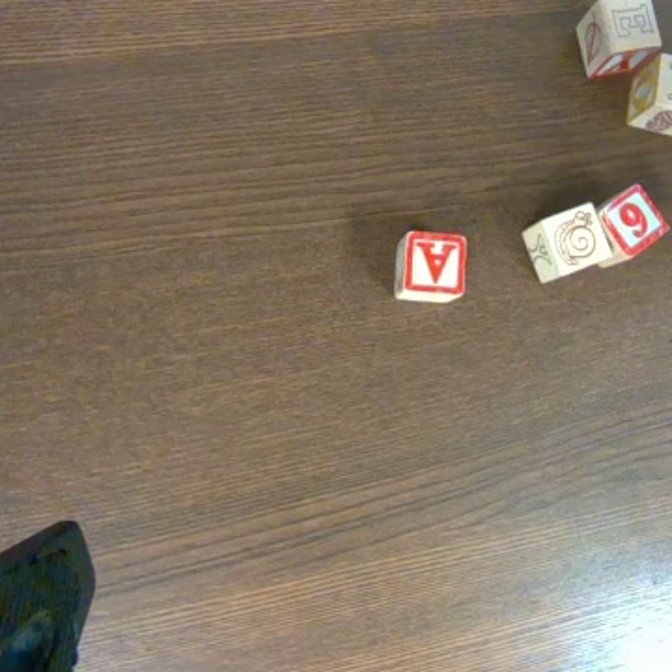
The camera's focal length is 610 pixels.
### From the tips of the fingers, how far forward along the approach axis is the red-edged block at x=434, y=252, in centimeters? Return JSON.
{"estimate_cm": 21.2}

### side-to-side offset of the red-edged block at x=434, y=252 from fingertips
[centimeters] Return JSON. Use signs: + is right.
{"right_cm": 2.1}

